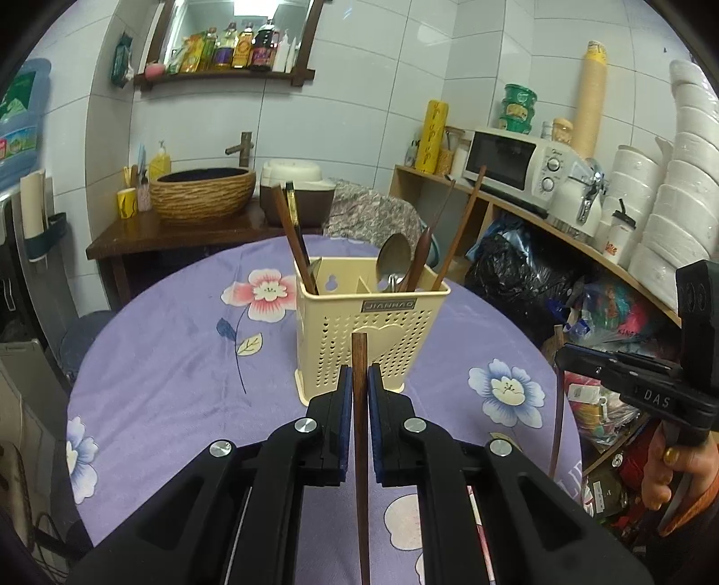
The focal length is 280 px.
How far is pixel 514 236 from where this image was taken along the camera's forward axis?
2.530 ft

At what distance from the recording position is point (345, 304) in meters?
0.223

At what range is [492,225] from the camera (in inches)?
33.11

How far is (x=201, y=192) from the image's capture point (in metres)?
0.629

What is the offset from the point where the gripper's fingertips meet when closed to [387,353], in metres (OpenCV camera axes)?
(0.028, 0.018, 0.150)

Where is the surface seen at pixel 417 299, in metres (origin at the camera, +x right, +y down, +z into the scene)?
(0.051, -0.002, 0.244)

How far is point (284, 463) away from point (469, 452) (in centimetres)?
5.3

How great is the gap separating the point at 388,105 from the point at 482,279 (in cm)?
93.7

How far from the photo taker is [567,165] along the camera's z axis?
588 mm

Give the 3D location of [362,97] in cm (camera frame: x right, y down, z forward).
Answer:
(1.1, -92.9, 100.5)

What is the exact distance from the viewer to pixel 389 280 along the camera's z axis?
30.1 cm

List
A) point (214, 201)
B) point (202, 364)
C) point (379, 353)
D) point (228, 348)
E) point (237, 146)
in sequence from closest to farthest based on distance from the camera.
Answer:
point (379, 353) < point (202, 364) < point (228, 348) < point (214, 201) < point (237, 146)

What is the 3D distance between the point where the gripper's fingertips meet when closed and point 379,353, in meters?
0.146

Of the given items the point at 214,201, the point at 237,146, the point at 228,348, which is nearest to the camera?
the point at 228,348

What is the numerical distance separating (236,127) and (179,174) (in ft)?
1.016

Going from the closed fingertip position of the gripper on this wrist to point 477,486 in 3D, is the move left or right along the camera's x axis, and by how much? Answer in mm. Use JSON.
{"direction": "right", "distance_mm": 34}

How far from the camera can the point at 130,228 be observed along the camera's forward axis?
64.2 centimetres

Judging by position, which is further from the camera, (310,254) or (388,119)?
(388,119)

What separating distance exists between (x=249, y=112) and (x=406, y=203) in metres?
0.753

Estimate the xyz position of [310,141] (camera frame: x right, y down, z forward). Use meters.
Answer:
(-0.218, -0.702, 1.051)

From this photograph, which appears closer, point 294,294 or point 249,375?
point 249,375

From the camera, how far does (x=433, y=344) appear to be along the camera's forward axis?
42.4cm

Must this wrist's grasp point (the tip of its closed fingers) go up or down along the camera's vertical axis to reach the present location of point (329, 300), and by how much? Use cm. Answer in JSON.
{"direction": "up", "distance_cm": 3.6}

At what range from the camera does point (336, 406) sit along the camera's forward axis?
90 millimetres

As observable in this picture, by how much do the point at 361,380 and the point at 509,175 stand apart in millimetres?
994

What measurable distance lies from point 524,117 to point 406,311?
106.4cm

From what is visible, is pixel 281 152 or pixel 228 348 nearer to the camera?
pixel 228 348
